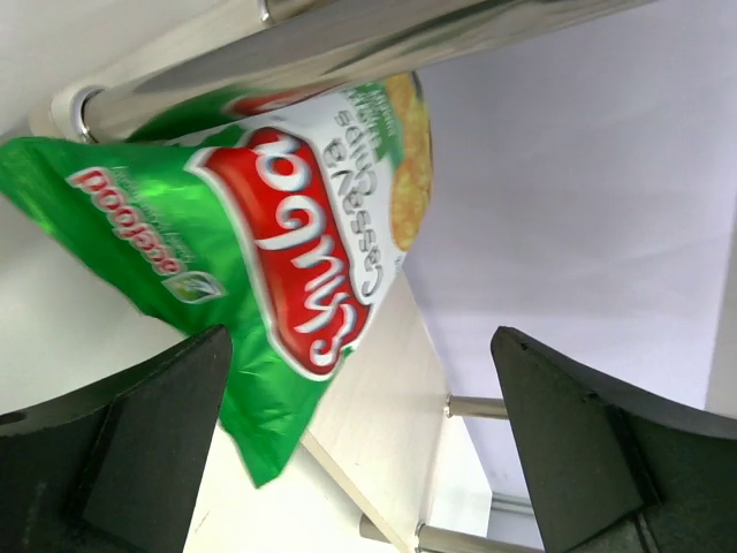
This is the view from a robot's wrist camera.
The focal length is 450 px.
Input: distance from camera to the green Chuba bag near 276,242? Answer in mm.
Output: roughly 176 mm
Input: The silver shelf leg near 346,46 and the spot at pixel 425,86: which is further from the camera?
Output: the spot at pixel 425,86
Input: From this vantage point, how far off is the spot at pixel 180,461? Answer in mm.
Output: roughly 108 mm
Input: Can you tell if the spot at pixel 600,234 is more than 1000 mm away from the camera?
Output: no
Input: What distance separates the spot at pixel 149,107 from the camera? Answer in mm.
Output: roughly 168 mm
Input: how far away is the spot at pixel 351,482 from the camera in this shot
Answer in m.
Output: roughly 0.354 m
